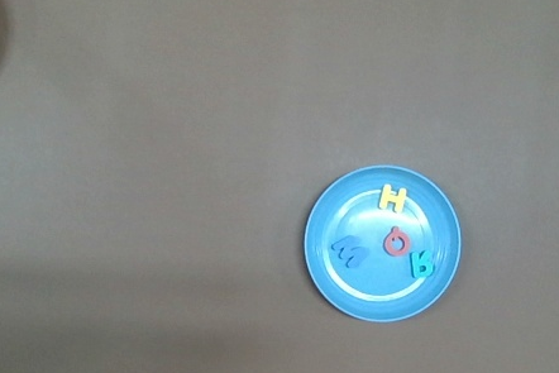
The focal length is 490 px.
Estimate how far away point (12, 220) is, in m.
0.640
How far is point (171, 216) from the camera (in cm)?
63.9
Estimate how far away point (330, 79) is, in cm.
62.7
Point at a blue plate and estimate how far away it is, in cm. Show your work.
Position in the image: (383, 234)
Edges: (383, 166), (383, 321)
Size in pixels = 321 - 166 = 155 px
Actual size ≈ 19.7 cm
Depth = focal length * actual size / size in pixels = 490 * 19.7 / 155 = 62.3 cm
